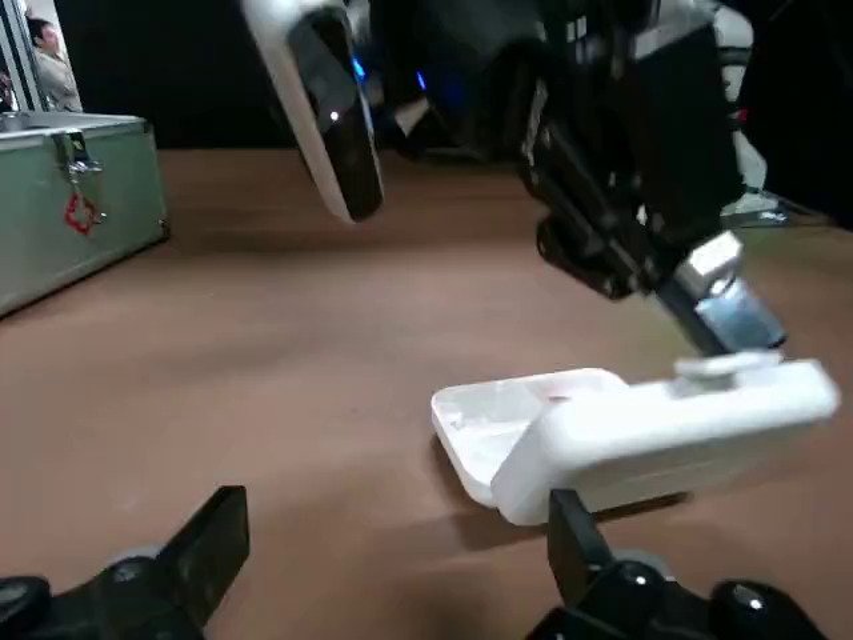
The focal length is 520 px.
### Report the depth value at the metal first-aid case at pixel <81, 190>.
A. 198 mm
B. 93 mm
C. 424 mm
C.

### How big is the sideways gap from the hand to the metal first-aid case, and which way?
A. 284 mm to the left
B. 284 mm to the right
A.

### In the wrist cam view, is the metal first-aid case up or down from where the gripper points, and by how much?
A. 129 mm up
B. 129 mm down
A.

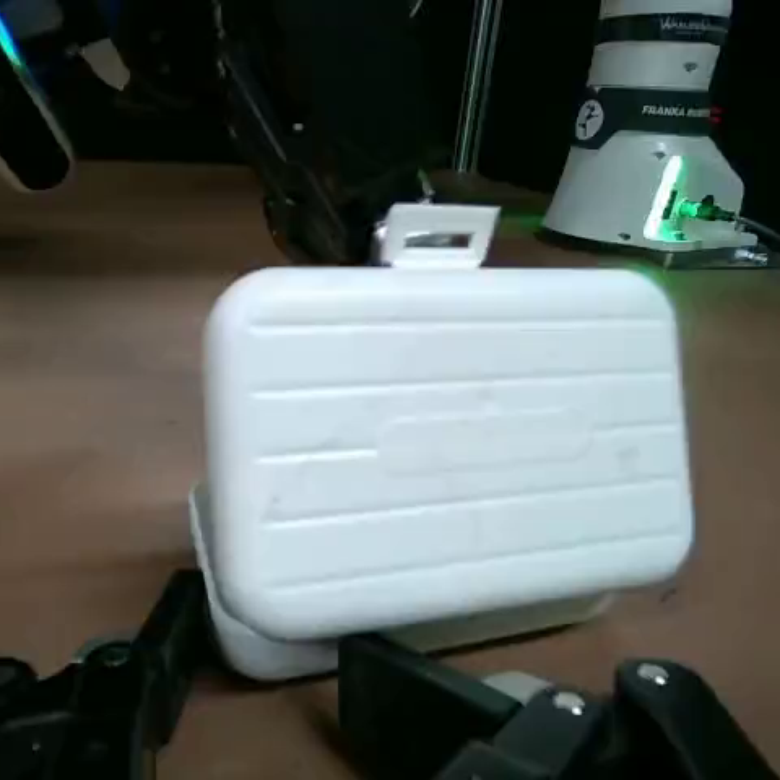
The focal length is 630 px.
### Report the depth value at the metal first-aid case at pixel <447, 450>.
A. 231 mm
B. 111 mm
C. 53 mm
B.

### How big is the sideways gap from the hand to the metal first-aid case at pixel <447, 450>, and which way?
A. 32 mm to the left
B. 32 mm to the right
B.

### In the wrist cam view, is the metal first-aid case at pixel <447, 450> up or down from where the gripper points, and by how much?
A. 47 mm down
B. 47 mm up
B.

